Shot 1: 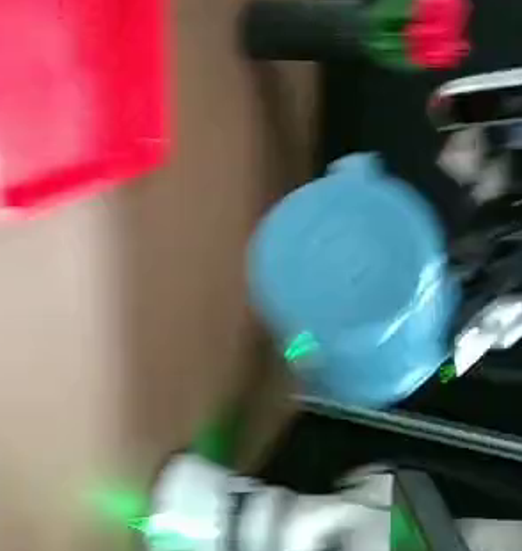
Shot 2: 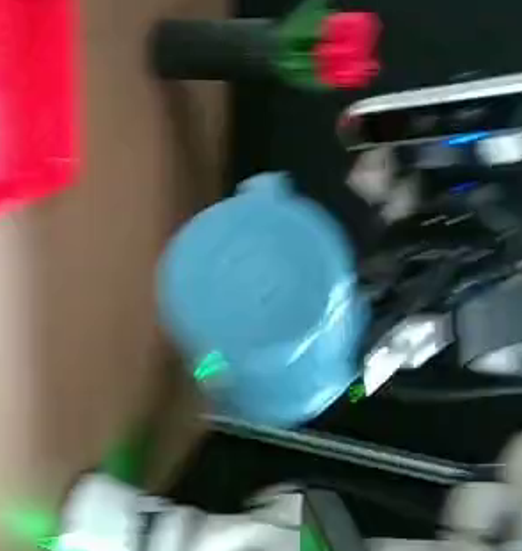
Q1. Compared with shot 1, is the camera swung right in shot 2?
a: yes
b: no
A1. a: yes

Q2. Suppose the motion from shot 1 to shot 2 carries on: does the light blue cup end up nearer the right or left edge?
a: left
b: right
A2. a: left

